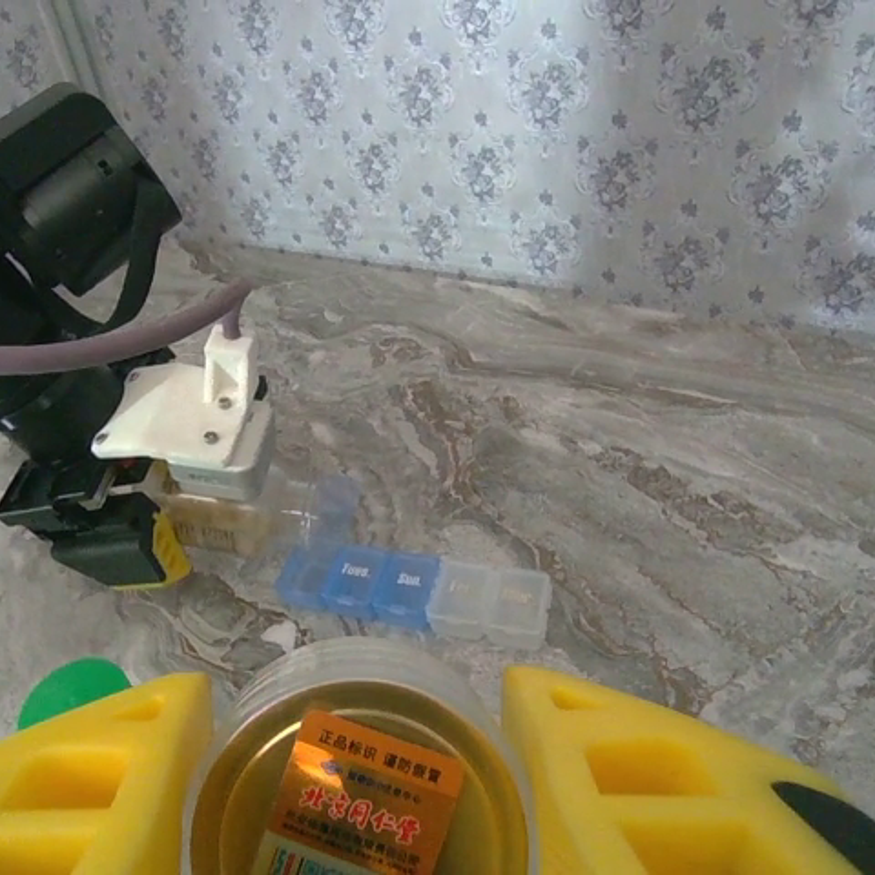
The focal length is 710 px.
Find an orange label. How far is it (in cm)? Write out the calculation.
Pixel: (365, 797)
Edge pixels: (280, 790), (441, 842)
Size in the image = sqrt((441 - 280)**2 + (842 - 790)**2) = 169 px
Actual size ~ 1.8 cm
Depth = focal length * actual size / size in the image = 710 * 1.8 / 169 = 7.6 cm
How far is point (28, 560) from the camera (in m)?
0.466
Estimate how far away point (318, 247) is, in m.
0.792
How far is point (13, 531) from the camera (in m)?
0.493
